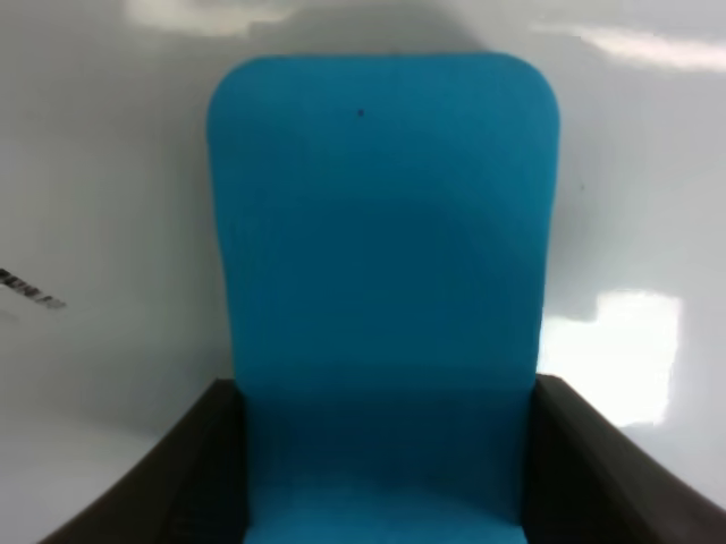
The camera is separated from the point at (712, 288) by 0.14m.
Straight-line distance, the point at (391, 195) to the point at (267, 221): 0.02m.
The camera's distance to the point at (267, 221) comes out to 0.11m.
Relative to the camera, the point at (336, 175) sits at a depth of 0.11m.
